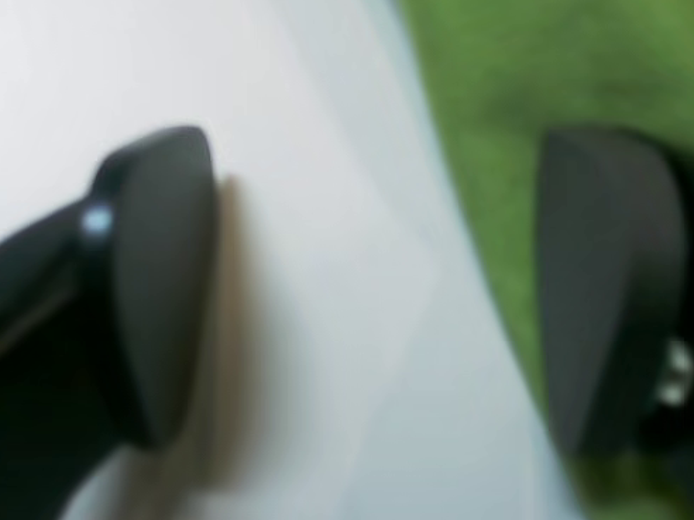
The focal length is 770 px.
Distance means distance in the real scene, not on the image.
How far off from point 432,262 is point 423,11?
37 millimetres

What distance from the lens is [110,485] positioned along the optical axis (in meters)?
0.11

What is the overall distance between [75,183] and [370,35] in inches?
1.93

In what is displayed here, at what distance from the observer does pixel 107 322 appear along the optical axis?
7.9cm

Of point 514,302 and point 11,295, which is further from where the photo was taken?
point 514,302

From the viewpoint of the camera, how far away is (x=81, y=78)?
0.365 feet

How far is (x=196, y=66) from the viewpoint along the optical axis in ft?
0.37

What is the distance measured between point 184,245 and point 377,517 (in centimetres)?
4.8

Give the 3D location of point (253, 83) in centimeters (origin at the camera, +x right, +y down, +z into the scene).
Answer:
(-1.4, -2.6, 11.5)

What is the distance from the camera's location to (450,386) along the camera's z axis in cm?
11.3

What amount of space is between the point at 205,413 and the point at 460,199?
0.155 ft

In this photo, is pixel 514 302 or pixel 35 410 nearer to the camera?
pixel 35 410

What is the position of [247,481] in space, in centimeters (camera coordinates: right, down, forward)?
(-1.4, 3.0, 10.8)

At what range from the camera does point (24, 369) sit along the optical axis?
73 millimetres

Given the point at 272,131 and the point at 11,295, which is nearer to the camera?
the point at 11,295

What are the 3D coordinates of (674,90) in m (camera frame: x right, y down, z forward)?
(0.042, -0.022, 0.096)

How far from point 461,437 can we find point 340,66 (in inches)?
2.30

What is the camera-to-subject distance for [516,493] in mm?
113

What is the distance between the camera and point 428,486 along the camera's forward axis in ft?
0.36

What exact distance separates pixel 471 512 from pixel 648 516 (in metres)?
0.02

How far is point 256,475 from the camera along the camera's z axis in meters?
0.11
